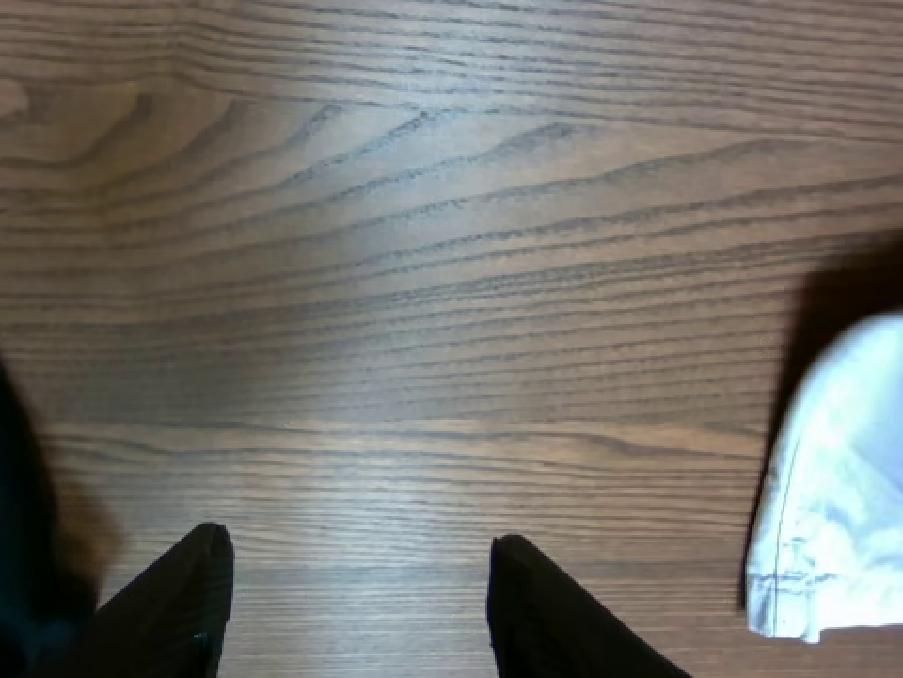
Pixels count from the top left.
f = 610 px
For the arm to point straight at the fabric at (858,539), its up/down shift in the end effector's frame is 13.9 centimetres down.
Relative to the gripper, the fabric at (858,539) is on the right.
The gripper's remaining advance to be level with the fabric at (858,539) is 14.7 centimetres.
